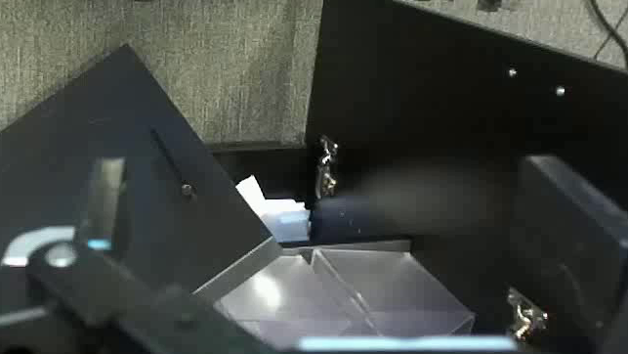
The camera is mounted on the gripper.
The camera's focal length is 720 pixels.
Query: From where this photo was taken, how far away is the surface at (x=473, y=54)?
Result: around 37 inches
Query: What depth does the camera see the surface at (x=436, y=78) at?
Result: around 40 inches
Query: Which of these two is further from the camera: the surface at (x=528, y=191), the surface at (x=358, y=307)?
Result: the surface at (x=358, y=307)
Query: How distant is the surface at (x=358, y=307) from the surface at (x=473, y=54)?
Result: around 14 inches
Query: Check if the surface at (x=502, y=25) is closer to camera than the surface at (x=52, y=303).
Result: no
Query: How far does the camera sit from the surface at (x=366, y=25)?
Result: around 46 inches
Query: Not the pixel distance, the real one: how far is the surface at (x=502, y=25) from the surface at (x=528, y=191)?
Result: around 58 inches
